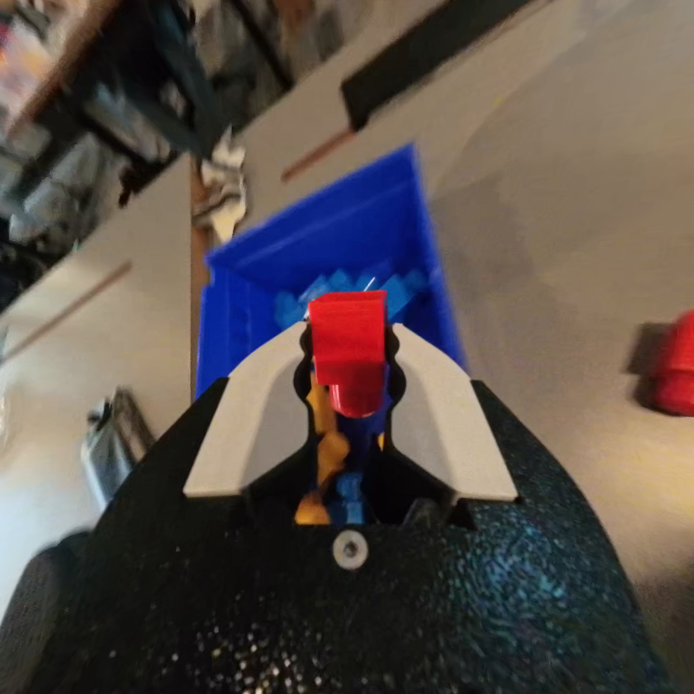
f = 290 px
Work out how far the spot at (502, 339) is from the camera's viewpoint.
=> About 24.1cm.
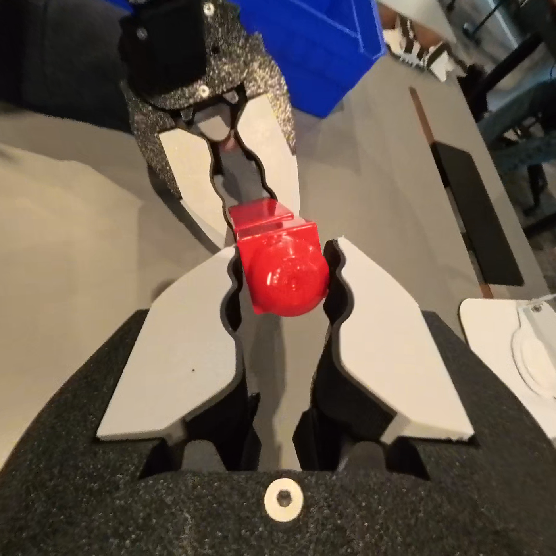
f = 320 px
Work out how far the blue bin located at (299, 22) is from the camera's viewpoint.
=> About 30.5cm.
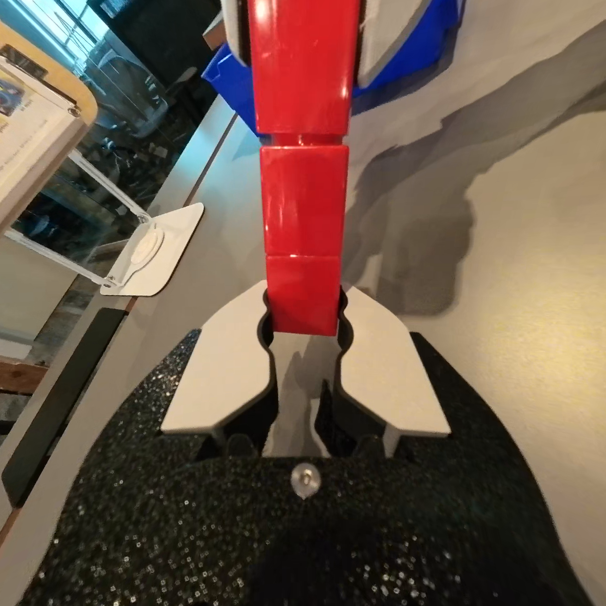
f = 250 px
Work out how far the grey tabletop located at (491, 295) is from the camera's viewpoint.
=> About 14.5cm.
